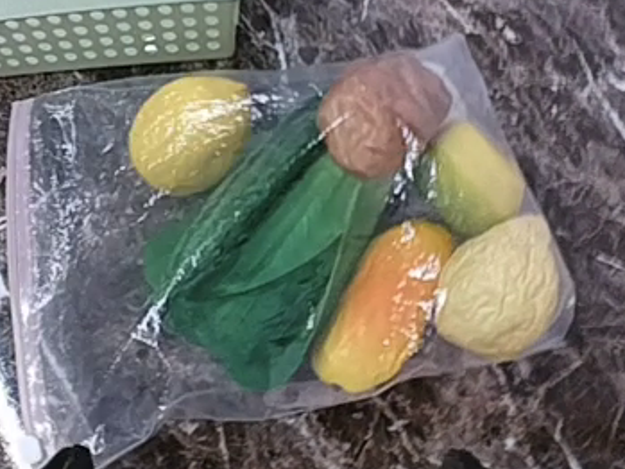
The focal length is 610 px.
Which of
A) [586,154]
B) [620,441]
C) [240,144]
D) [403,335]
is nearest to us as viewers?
[403,335]

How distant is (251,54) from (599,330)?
0.323m

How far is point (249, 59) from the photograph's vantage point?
0.439m

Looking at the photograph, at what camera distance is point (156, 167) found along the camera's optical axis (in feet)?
1.117

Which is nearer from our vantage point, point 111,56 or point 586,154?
point 111,56

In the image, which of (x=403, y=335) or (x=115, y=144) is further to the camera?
(x=115, y=144)

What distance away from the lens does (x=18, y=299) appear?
0.359 m

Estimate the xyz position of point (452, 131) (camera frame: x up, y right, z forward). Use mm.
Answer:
(58, 81, 346)

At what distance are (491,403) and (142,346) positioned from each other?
22.4 cm

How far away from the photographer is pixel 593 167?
1.446ft

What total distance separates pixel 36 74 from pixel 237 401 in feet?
0.911

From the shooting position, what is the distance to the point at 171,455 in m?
0.349

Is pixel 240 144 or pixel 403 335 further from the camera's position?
pixel 240 144

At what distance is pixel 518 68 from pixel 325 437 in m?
0.314

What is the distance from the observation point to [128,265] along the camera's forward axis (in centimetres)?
37.7

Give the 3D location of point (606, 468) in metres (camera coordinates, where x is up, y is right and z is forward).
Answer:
(-0.163, 0.202, 0.372)

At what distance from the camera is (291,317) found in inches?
12.87

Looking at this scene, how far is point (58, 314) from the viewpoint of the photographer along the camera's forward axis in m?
0.361

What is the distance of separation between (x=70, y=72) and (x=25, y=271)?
0.514 feet

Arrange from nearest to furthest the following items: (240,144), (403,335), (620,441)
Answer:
(403,335), (240,144), (620,441)

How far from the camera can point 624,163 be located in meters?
0.445

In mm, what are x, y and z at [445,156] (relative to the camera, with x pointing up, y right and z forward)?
(43, 75, 340)

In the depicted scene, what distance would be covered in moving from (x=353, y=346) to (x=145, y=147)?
6.33 inches
